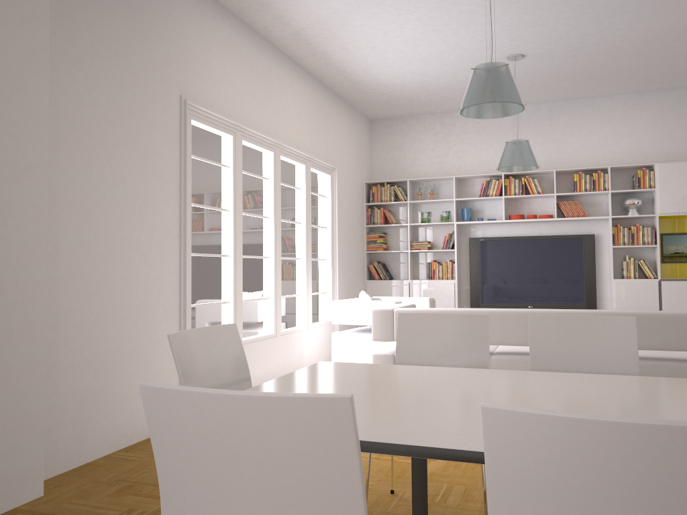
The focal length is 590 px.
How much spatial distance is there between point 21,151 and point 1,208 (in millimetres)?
320

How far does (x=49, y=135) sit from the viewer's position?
341 centimetres

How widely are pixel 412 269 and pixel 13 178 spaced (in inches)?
252

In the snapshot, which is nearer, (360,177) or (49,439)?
(49,439)

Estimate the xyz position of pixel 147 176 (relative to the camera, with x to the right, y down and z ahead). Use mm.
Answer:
(-1389, -484, 4211)

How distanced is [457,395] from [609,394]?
517mm

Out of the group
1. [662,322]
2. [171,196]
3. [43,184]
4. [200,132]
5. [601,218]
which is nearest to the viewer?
[43,184]

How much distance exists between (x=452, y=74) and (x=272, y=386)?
18.9 ft

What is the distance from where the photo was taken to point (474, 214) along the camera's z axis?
28.1 feet

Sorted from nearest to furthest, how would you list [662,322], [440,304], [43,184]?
1. [43,184]
2. [662,322]
3. [440,304]

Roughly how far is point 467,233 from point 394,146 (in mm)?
1756

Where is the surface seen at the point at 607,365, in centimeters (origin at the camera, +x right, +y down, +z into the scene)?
(122, 56, 274)

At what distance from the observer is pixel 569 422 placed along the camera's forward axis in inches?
36.0

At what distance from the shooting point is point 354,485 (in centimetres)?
112

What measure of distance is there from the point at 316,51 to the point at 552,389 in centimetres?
506

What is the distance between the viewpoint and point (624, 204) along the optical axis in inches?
303

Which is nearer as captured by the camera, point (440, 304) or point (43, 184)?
point (43, 184)

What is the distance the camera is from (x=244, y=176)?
5606mm

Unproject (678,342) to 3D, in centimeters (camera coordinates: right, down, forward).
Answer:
(225, 65, 400)

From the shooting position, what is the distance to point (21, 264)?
300 centimetres

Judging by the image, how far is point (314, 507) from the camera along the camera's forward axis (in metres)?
1.14

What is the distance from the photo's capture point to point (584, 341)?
281 cm

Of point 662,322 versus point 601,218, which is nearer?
point 662,322
